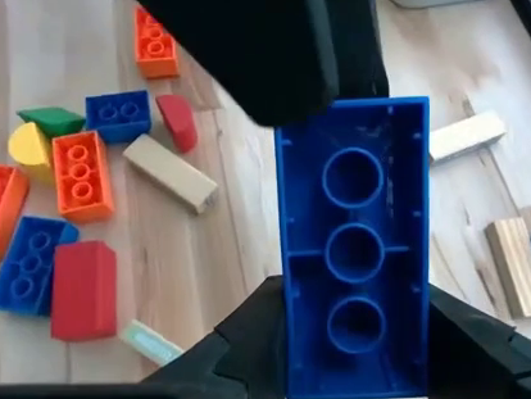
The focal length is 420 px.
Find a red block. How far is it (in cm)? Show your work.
Pixel: (82, 314)
Endpoints: (84, 241), (84, 339)
Apparent size = 339 − 241 = 98 px
Actual size ≈ 6.2 cm
Distance from the camera = focal length × actual size ÷ apparent size = 420 × 6.2 ÷ 98 = 26.6 cm
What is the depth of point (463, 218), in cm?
33.7
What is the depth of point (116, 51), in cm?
37.2
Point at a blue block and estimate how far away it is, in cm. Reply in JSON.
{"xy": [350, 153], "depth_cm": 8.5}
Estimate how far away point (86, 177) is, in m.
0.299
